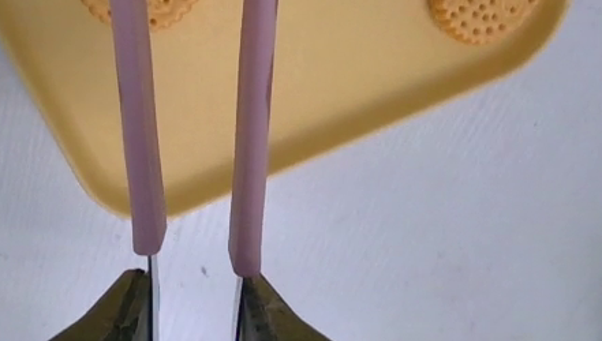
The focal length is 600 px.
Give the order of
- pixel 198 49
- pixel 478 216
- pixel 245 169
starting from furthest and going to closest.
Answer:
pixel 478 216 > pixel 198 49 > pixel 245 169

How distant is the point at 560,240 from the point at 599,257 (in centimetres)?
3.9

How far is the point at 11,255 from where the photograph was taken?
0.819 ft

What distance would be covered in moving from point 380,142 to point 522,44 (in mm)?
73

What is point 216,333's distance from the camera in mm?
315

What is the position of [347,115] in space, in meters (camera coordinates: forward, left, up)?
(0.272, -0.019, 0.024)

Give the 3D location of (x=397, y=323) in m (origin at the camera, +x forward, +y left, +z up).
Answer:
(0.360, -0.056, -0.091)

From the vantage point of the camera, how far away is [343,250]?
316 millimetres

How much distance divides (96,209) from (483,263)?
0.735 feet

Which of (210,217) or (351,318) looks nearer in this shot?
(210,217)

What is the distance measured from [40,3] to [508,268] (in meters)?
0.293

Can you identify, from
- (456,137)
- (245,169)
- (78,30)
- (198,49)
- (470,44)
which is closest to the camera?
(245,169)

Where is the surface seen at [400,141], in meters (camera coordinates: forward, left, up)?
(0.294, -0.046, 0.013)

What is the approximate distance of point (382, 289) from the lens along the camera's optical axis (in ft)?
1.120

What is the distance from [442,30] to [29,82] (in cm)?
16.9

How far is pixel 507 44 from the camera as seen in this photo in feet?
0.922

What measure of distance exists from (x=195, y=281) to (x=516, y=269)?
7.65 inches

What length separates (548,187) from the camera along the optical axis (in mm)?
344

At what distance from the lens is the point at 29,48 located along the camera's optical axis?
0.688 ft

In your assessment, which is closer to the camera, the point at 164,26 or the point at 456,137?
the point at 164,26

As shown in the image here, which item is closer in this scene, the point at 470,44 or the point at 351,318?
the point at 470,44

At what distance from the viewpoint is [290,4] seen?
0.785 feet

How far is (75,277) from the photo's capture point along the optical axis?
26.7 centimetres
